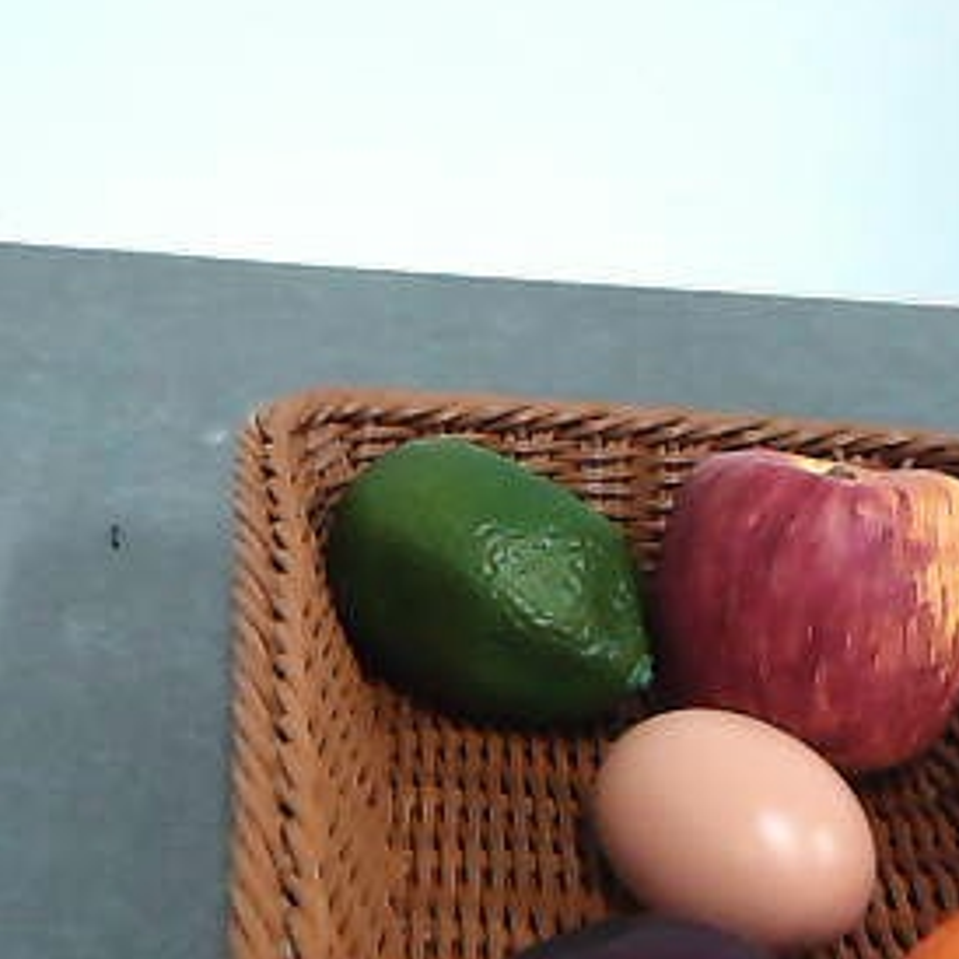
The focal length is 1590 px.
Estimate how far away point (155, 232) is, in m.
0.696
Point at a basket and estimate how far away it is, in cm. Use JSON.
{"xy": [407, 848], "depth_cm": 34.0}
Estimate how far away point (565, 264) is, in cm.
71.0
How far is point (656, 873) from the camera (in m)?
0.300
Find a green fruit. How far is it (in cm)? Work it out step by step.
Pixel: (484, 586)
Edges: (338, 515), (648, 669)
Span in the image = sqrt((648 - 338)**2 + (669 - 515)**2) = 346 px
Actual span ~ 8.0 cm
Distance from the camera = focal length * actual span / span in the image = 1590 * 8.0 / 346 = 36.8 cm
